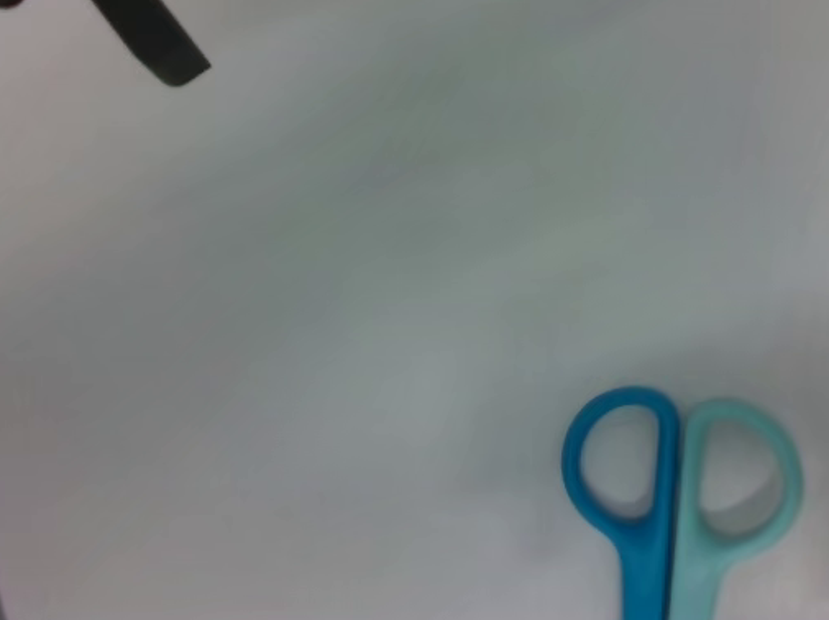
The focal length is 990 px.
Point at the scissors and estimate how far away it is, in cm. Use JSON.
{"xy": [677, 560], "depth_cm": 22.1}
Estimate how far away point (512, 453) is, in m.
0.235
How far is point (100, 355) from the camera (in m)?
0.259
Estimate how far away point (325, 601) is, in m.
0.239
